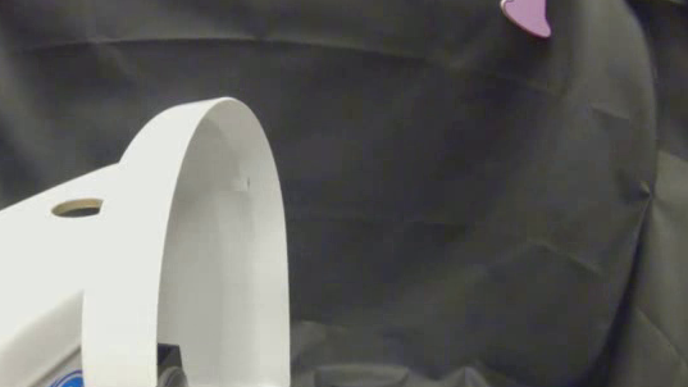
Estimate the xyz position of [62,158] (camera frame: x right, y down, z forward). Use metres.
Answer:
(-0.624, -0.116, 0.781)

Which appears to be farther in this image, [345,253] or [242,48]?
[345,253]

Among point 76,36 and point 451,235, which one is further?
point 451,235

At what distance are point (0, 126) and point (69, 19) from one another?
1.133 ft

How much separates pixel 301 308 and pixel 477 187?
0.56 meters

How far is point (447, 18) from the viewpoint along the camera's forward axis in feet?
2.56

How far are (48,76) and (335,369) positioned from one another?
112.3 cm

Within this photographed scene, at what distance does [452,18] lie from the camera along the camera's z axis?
77.9 centimetres

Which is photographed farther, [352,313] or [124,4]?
[352,313]

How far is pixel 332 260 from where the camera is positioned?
971mm

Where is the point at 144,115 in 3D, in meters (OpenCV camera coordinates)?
(-0.405, -0.202, 0.792)

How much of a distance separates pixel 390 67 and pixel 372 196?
1.049 ft

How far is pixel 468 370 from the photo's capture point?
103.1 centimetres

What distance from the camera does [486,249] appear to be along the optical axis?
97.4cm

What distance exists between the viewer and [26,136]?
74.1 cm

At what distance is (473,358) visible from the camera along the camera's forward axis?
1.04 meters

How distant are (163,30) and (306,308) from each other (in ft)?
2.69

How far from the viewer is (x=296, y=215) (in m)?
0.92

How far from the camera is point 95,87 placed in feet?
2.46

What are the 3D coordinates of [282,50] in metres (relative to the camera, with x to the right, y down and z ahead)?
(-0.096, -0.329, 0.784)

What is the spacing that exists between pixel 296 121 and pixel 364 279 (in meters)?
0.45
